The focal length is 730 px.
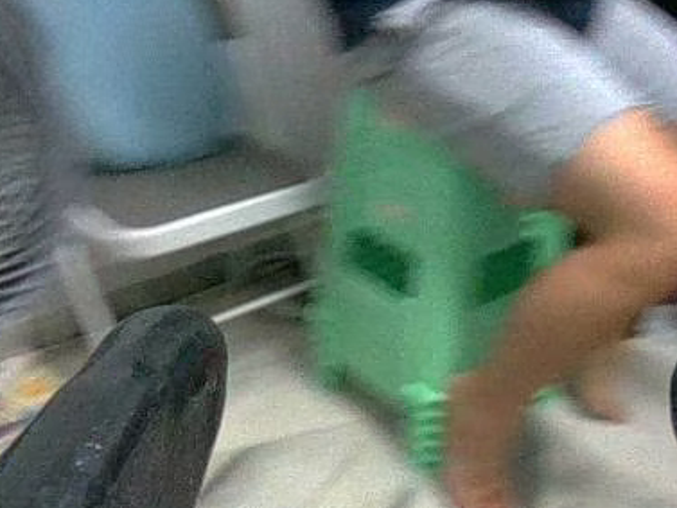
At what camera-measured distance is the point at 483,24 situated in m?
0.83

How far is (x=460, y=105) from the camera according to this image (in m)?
0.84

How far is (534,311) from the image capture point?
843mm

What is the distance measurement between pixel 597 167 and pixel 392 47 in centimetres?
28.0

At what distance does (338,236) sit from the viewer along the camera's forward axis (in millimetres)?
1142

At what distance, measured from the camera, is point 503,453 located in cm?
96.5

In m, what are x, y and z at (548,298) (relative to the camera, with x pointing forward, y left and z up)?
(0.828, -0.244, -0.052)

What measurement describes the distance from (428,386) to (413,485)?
159 millimetres

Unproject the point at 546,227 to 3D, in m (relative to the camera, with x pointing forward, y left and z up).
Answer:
(1.049, -0.304, 0.039)

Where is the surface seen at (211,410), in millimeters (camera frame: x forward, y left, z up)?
(96, 17, -21)

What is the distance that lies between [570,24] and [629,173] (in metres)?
0.23

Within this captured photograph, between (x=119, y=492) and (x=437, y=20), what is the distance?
0.84m

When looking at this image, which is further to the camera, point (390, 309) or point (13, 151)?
point (390, 309)

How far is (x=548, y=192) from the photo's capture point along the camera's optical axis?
81.9 cm

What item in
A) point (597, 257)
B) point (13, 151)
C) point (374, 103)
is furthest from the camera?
point (374, 103)

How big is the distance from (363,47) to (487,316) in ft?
1.35

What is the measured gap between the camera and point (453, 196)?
94.3 centimetres

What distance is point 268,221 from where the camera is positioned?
1.13 metres

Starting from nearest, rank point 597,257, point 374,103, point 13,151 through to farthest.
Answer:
1. point 13,151
2. point 597,257
3. point 374,103

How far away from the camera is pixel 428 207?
984 mm

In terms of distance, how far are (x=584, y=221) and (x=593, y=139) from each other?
0.09m

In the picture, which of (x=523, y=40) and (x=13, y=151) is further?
(x=523, y=40)
